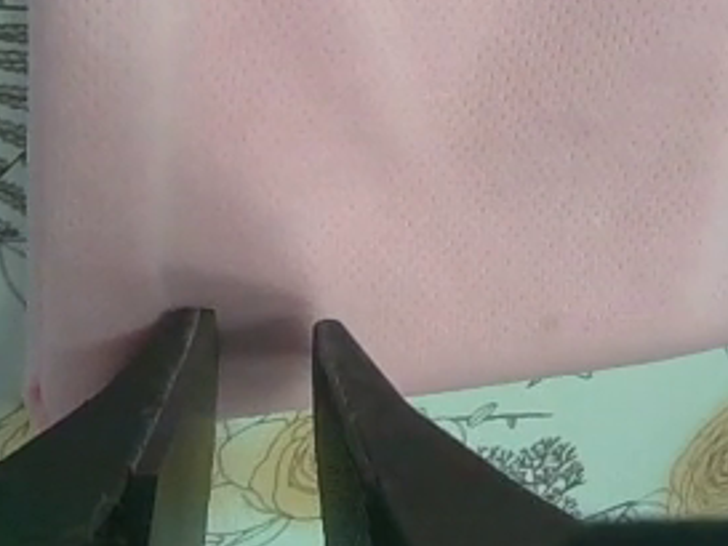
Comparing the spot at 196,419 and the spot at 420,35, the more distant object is the spot at 420,35.
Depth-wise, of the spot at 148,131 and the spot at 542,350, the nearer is the spot at 148,131.
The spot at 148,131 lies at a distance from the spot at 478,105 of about 4.9 cm.
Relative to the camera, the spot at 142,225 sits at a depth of 13.8 cm.
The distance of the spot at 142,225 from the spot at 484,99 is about 5.2 cm.
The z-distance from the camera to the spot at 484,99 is 15.2 cm.
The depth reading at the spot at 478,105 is 15.2 cm.
